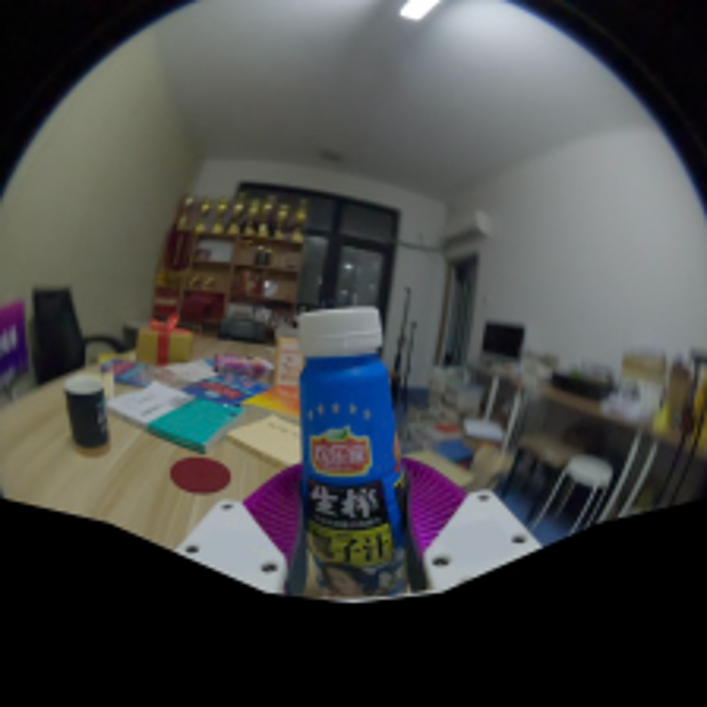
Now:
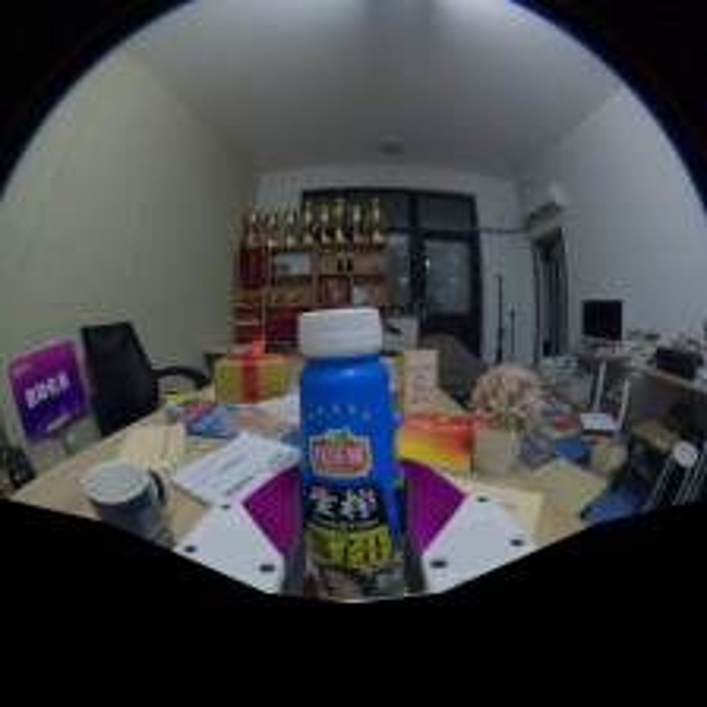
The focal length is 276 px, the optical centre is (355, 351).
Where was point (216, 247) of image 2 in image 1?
[150, 225]
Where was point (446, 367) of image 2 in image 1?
hidden
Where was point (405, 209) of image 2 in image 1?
[330, 214]
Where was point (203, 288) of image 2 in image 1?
[132, 264]
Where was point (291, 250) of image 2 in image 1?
[217, 238]
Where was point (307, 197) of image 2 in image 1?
[244, 188]
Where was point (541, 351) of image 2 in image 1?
[441, 362]
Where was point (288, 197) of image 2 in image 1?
[224, 186]
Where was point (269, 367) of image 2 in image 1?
[179, 339]
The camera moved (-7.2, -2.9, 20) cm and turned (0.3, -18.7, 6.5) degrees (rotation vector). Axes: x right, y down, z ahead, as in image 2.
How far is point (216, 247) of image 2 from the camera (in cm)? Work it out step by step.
In image 1: (150, 225)
Lens distortion: too large to triangulate
Estimated depth ~ 257.1 cm
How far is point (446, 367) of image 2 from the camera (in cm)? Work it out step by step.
In image 1: hidden, so can't triangulate
Estimated depth ~ 250.8 cm
